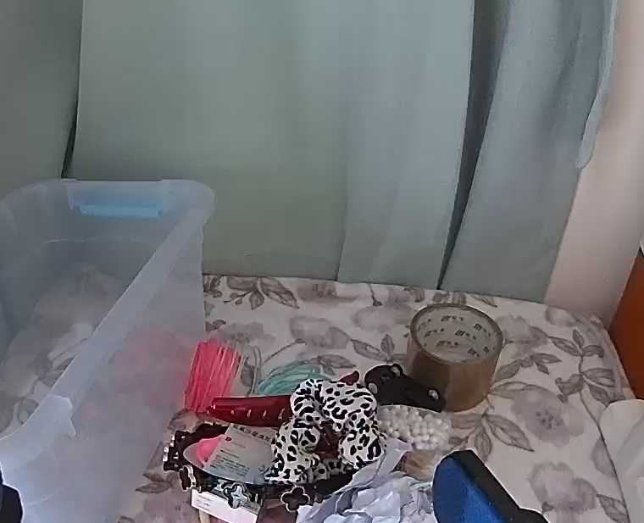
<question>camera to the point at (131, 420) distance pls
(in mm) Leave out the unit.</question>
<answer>332</answer>
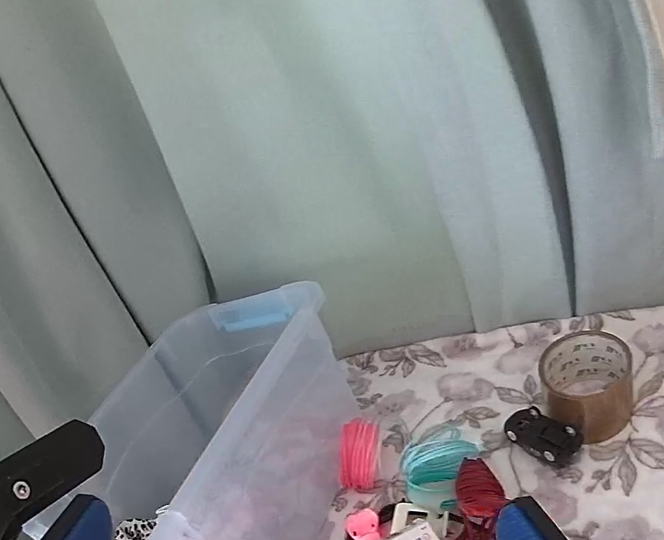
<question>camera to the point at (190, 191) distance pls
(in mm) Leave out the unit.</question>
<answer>450</answer>
